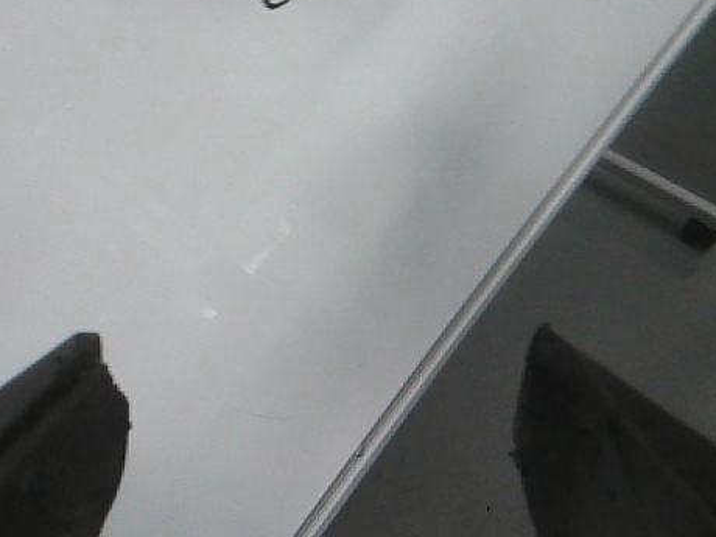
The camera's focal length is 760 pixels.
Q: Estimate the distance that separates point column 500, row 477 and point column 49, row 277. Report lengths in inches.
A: They're about 36 in apart.
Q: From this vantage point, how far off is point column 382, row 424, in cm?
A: I'd say 46 cm.
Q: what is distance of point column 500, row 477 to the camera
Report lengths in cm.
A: Around 112 cm.
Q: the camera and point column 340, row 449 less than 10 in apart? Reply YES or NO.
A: NO
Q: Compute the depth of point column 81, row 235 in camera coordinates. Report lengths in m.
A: Point column 81, row 235 sits about 0.31 m away.
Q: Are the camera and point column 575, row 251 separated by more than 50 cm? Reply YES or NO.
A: YES
